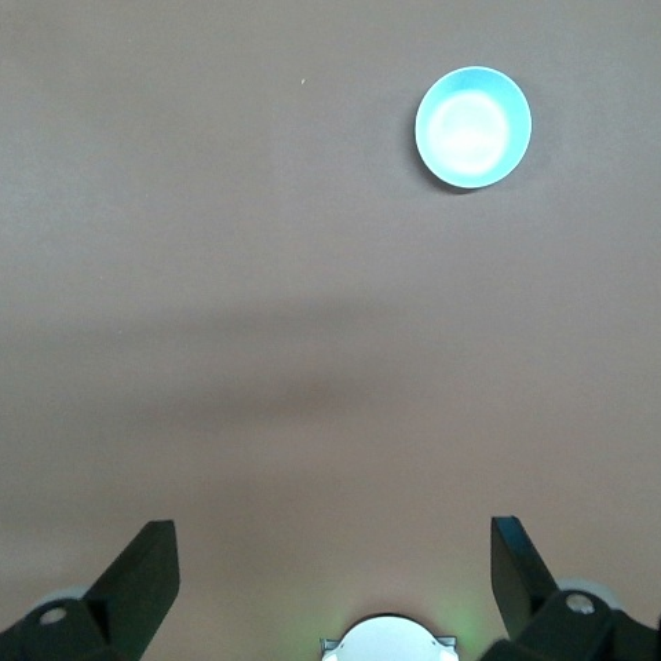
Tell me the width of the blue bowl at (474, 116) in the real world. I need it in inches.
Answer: The true width of the blue bowl at (474, 116) is 4.8 inches.
